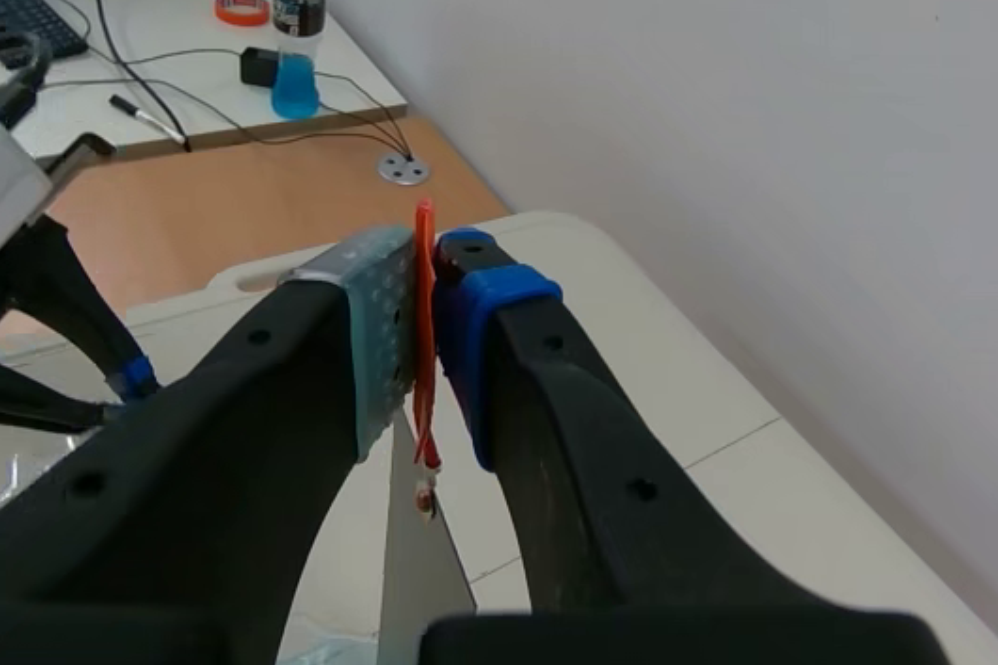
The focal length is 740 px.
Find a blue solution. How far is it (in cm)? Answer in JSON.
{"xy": [292, 97], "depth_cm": 106.9}
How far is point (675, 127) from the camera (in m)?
0.761
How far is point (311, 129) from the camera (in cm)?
107.9
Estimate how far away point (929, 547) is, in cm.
63.3
